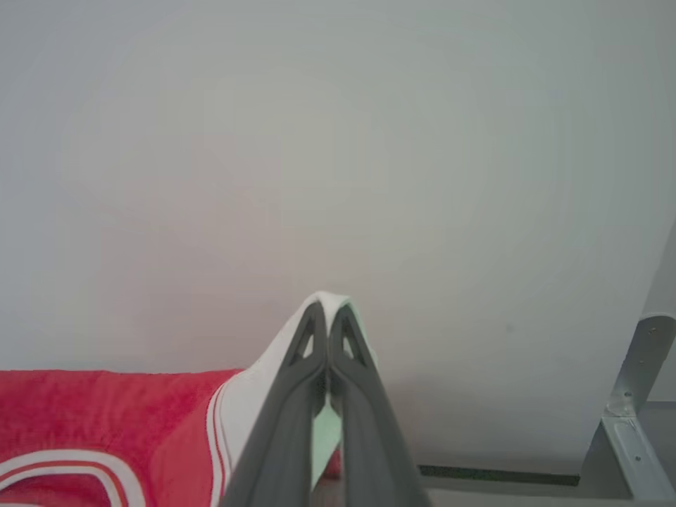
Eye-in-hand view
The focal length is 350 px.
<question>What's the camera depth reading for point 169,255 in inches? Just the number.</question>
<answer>11.4</answer>
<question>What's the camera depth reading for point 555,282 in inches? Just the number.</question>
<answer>10.1</answer>
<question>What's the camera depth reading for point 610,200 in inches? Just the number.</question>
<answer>8.6</answer>
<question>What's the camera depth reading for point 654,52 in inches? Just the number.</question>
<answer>7.0</answer>
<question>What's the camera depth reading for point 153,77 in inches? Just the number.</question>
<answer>8.1</answer>
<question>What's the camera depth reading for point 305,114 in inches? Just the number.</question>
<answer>8.2</answer>
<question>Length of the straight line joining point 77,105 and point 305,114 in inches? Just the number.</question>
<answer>6.1</answer>
